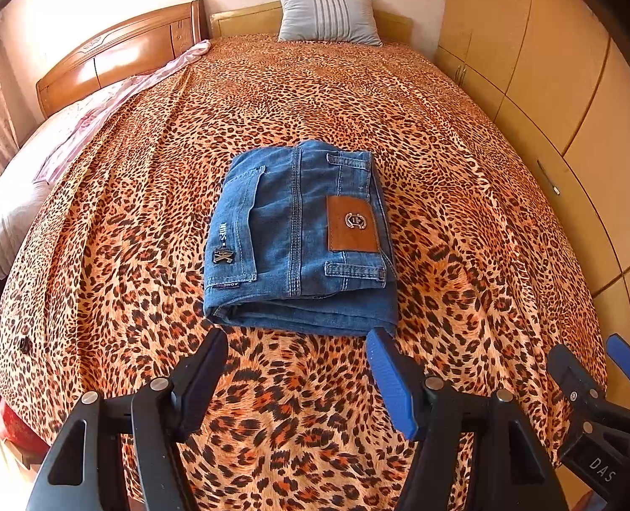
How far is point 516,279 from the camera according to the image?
0.936ft

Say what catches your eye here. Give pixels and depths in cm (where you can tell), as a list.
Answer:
- grey striped pillow [328, 16]
- leopard-print bed cover [456, 223]: 32.4 cm

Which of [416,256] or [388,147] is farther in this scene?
[388,147]

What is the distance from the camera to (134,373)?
20.2 cm

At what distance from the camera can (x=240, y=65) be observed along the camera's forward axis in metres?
0.673

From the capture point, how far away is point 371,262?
9.44 inches

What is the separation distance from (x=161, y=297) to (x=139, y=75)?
5.980 feet

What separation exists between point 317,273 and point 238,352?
108mm

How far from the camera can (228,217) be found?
0.810 ft

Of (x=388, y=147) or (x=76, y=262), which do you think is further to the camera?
(x=388, y=147)

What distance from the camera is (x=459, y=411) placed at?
0.063 m

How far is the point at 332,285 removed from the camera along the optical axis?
22.5 centimetres

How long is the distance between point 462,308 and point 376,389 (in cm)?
14.0

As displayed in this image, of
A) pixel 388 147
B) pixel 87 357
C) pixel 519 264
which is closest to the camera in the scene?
pixel 87 357

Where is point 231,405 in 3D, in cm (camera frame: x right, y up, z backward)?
(-7.5, -13.9, -20.1)

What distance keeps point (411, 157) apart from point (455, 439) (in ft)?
1.412

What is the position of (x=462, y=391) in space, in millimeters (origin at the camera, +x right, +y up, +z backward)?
(158, -140, -213)

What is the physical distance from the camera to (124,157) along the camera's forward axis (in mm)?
395
